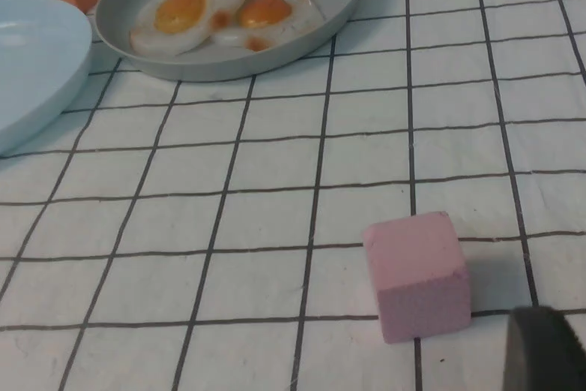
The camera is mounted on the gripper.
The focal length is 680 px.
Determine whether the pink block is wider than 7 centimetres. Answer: No
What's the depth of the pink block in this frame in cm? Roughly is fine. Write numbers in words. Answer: Twenty-five centimetres
